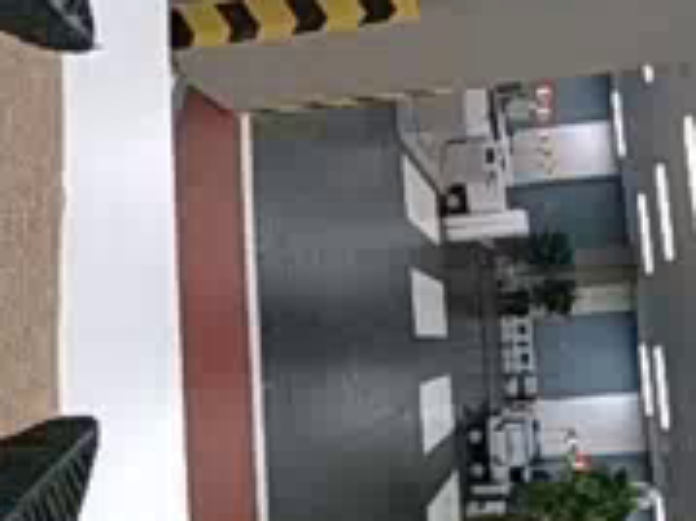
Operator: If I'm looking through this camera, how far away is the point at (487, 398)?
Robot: 10.28 meters
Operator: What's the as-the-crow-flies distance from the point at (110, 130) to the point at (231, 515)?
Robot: 2.60 meters
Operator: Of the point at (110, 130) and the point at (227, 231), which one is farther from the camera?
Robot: the point at (227, 231)
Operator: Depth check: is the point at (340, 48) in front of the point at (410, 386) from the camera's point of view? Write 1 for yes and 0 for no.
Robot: 1
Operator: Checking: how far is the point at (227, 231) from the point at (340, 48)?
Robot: 0.88 meters
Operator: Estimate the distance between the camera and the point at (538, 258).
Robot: 10.09 meters
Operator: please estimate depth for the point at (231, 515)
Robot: 2.97 meters
